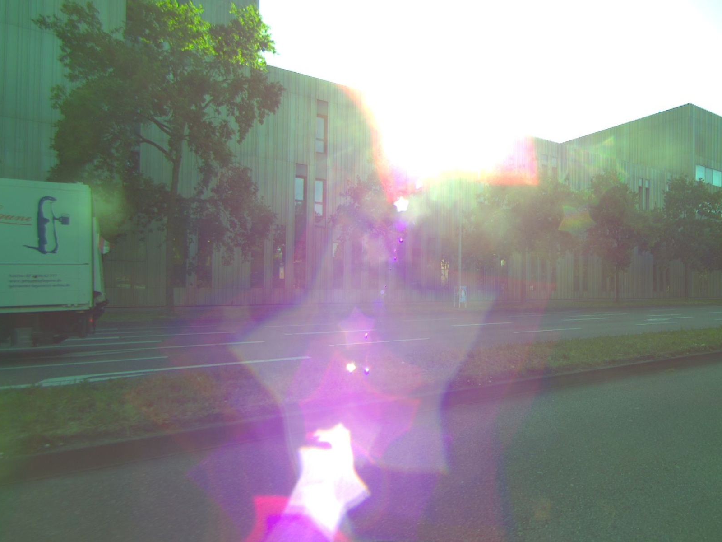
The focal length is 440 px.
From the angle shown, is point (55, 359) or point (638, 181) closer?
point (55, 359)

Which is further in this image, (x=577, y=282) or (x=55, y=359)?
(x=577, y=282)

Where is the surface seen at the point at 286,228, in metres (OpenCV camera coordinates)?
(-4.47, -2.47, 27.31)

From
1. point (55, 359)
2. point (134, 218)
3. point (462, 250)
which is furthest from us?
point (462, 250)

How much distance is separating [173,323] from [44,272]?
8.58 m

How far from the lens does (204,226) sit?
20.4 m

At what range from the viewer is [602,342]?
26.1ft

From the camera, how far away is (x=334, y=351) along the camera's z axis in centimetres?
844

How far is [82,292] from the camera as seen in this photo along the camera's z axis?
7991 mm

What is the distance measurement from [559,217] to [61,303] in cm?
2343

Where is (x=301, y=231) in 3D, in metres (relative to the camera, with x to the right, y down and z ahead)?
(-3.65, -2.38, 27.76)

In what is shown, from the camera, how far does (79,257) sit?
7973mm

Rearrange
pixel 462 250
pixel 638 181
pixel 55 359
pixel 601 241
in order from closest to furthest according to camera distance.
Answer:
pixel 55 359, pixel 462 250, pixel 601 241, pixel 638 181

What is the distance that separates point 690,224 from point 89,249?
1657 inches

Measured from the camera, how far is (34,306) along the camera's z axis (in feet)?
25.2

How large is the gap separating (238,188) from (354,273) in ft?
46.5

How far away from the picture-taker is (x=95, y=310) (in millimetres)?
8272

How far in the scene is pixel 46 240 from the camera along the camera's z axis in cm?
776

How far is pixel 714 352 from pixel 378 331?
24.6 ft

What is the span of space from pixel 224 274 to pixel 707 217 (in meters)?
45.8

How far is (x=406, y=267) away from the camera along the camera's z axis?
31391 millimetres

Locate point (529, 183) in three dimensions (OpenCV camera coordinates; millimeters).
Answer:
(9633, -4792, 24831)

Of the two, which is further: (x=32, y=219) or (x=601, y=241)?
(x=601, y=241)
